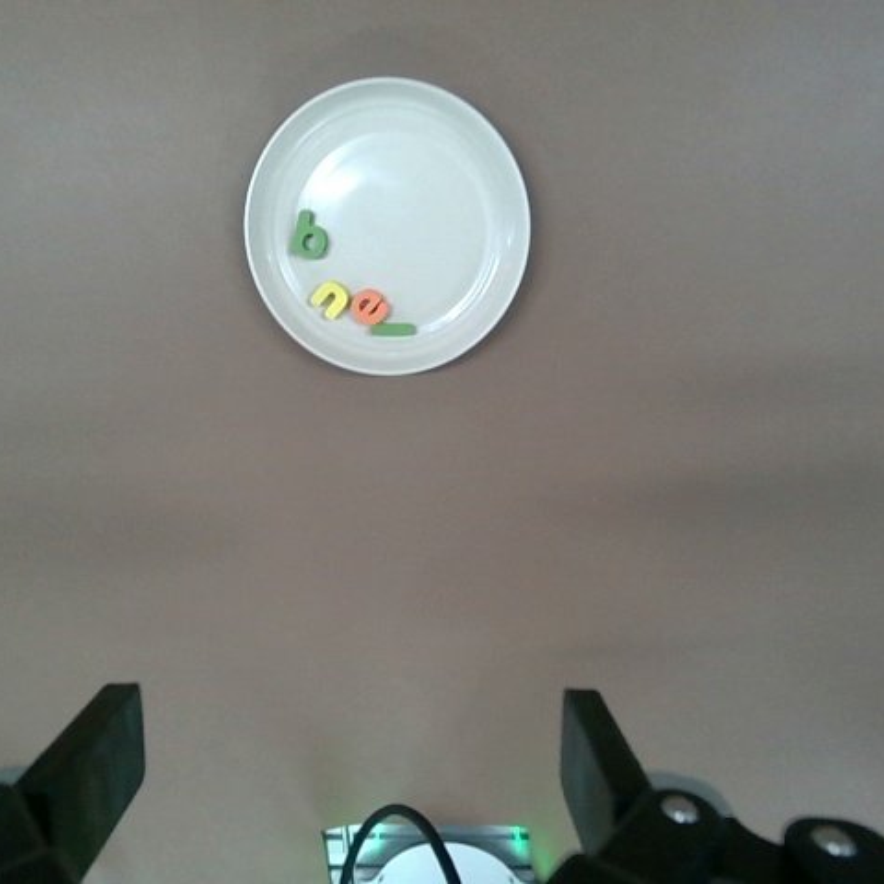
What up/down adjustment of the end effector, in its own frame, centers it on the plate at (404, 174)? up by 210 mm
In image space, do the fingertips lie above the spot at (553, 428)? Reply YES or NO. NO
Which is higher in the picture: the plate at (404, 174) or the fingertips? the plate at (404, 174)
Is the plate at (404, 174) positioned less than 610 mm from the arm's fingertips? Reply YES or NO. YES
